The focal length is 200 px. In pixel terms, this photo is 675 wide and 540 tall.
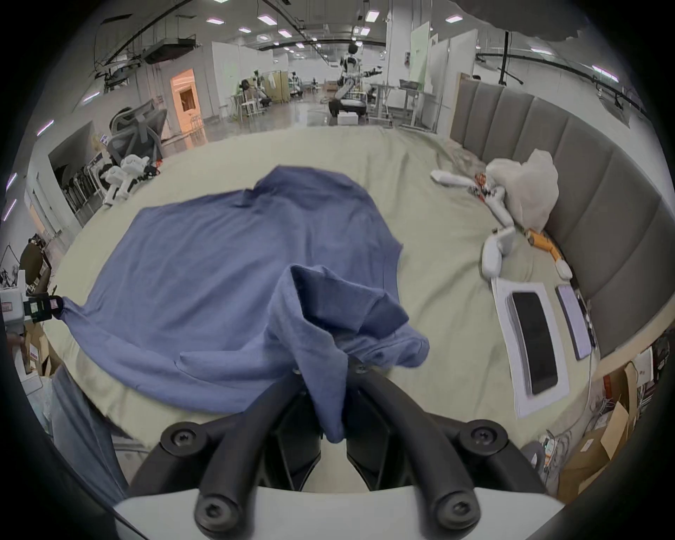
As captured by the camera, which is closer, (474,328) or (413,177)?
(474,328)

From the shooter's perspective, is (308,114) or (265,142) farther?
(308,114)

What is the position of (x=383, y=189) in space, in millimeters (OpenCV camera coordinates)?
(97, -174, 400)

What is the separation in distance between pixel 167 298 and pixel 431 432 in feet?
1.137

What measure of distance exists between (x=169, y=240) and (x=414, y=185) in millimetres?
545

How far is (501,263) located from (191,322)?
0.506m

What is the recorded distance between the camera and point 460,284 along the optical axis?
257 mm

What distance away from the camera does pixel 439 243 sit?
1.010 ft

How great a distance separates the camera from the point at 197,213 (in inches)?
13.92

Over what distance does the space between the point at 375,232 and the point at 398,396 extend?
26.7cm

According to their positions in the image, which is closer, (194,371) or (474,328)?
(194,371)

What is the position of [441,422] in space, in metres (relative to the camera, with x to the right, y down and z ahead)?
(0.039, 0.056, 0.054)

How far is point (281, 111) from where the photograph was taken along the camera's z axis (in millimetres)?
3862

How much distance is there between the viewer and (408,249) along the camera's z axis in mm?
298

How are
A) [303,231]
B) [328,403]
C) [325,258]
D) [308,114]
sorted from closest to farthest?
[328,403], [325,258], [303,231], [308,114]

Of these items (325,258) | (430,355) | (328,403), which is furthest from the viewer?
(325,258)

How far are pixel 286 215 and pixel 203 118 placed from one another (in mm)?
7042

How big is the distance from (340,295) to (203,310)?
8.38 inches

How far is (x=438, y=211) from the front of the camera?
0.362 meters

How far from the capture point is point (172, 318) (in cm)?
21.4

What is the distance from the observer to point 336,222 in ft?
1.060

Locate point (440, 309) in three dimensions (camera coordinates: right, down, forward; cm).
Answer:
(13.3, 5.0, 23.5)

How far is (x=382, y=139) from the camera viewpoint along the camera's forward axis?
0.649 meters
